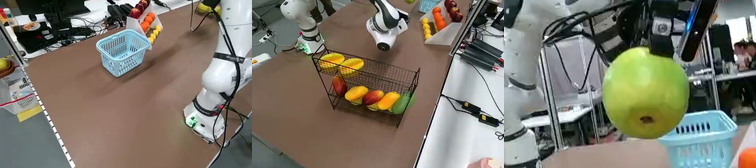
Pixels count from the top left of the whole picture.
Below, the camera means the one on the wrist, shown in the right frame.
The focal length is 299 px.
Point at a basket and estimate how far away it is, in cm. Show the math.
Pixel: (701, 150)
Endpoints: (669, 162), (734, 138)
Size in the image = √((734 − 669)² + (162 − 138)²) = 69 px
Physical size ≈ 19.4 cm
Distance = focal length × physical size ÷ size in the image = 299 × 19.4 ÷ 69 = 84.1 cm
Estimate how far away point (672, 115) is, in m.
0.34
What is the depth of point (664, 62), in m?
0.34
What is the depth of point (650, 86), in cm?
32.6
